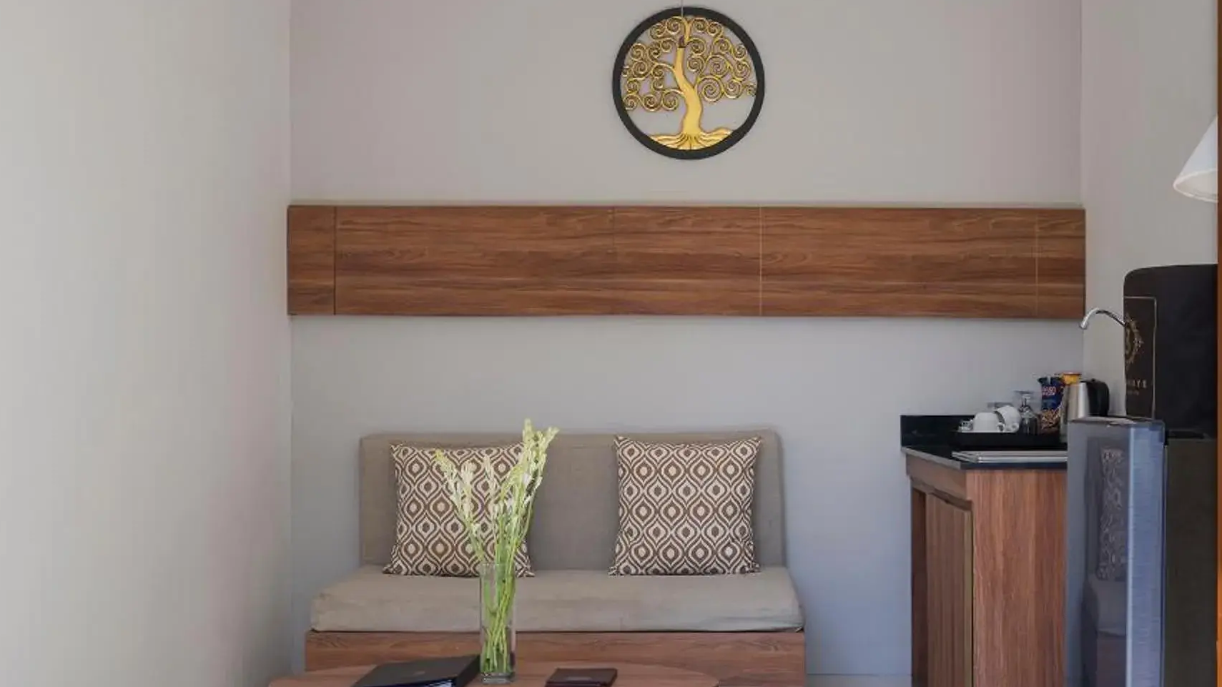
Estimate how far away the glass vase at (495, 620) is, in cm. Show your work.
Edge pixels: (498, 557), (498, 684)
Physical size ≈ 31.2 cm
Apparent size = 684 - 557 = 127 px
Focal length ≈ 1590 px
Distance from the camera = focal length · physical size / apparent size = 1590 · 31.2 / 127 = 390.6 cm
